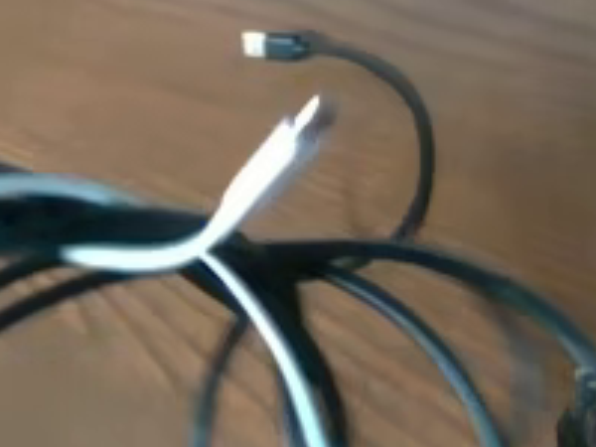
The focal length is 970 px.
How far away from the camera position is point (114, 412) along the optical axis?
1.555 ft

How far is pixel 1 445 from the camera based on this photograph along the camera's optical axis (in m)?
0.511

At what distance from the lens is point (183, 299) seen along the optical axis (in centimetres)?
48.1

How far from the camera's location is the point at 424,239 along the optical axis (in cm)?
41.8

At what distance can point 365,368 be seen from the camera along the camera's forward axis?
0.407 metres

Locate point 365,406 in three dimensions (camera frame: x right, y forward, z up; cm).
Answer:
(2.4, 40.0, -7.1)

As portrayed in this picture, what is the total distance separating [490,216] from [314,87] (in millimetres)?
128

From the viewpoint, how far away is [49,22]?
677 millimetres

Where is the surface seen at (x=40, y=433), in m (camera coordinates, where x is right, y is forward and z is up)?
(-0.134, 0.496, -0.109)

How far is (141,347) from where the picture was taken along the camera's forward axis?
482 millimetres

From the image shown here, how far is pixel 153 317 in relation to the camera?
488 millimetres

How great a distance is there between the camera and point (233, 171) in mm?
498

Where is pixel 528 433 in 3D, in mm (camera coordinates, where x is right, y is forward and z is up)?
(77, 361, -71)
